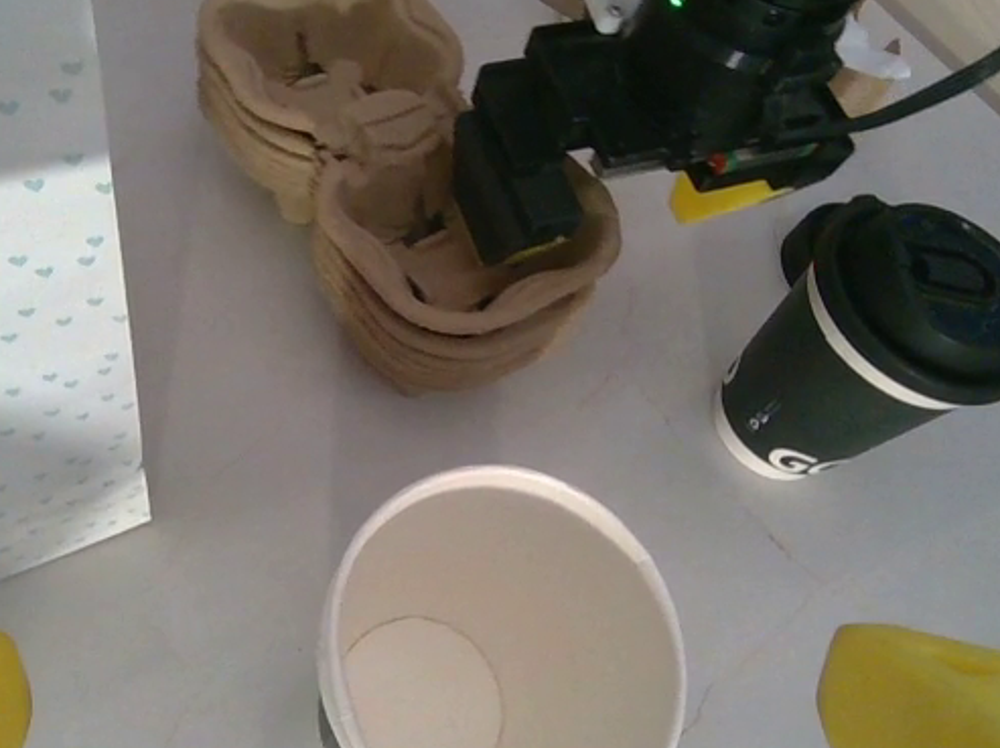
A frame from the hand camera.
Suppose the lidless white paper cup gets carried past the round black lid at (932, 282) to its far side. Would it go left or right across the image?
Answer:
Right.
After a quarter turn to the left, which edge would the round black lid be closer to, the top or bottom?
Answer:
Top.
Cropping in from just one edge, from which edge, bottom or top, would the lidless white paper cup survive longer than the round black lid?
Answer:
Top.
